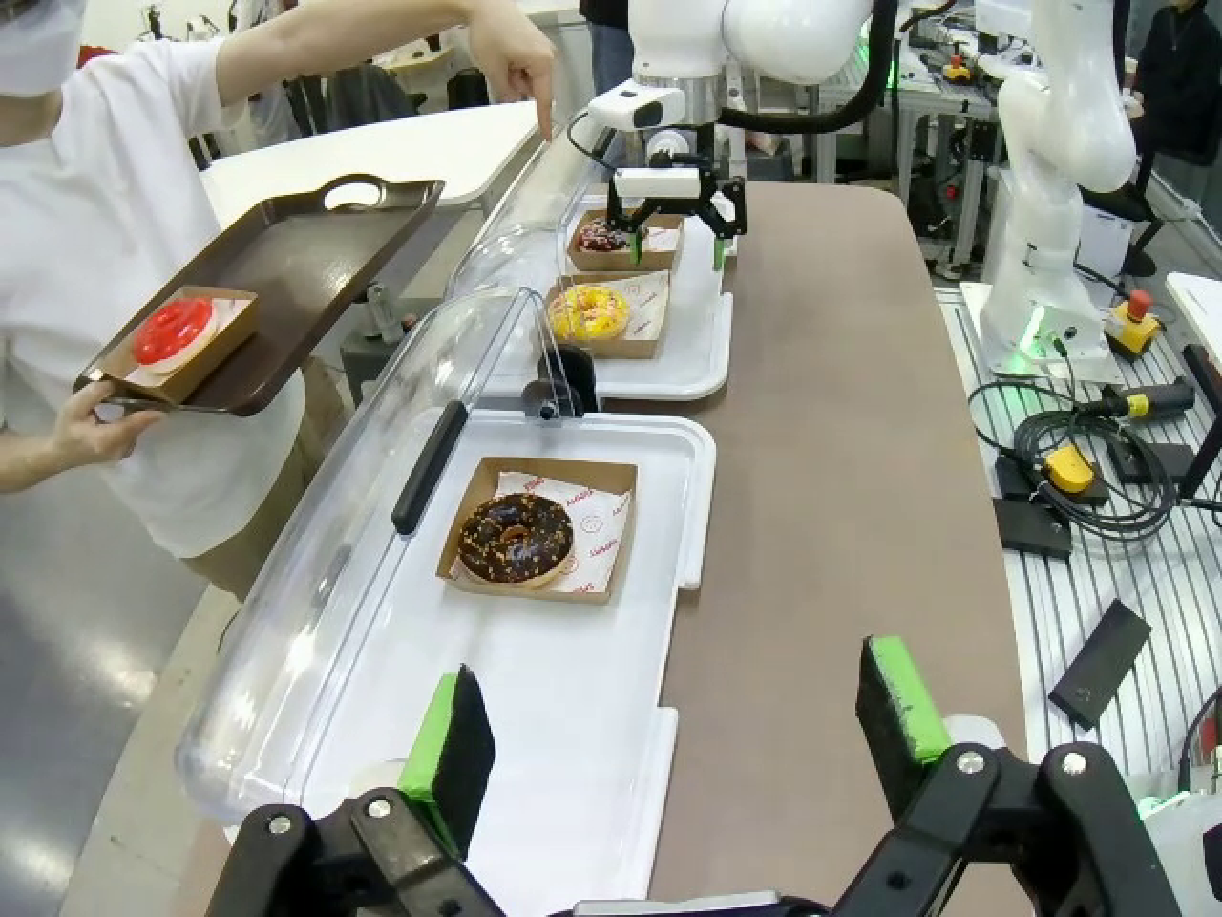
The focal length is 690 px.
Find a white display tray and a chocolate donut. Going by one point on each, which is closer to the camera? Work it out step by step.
White display tray: at (569, 673), depth ≈ 48.0 cm
Chocolate donut: at (516, 543), depth ≈ 54.5 cm
Depths: 48.0 < 54.5
Closer to the camera: white display tray
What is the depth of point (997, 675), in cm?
44.5
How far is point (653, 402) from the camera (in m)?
0.679
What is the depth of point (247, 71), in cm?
56.3
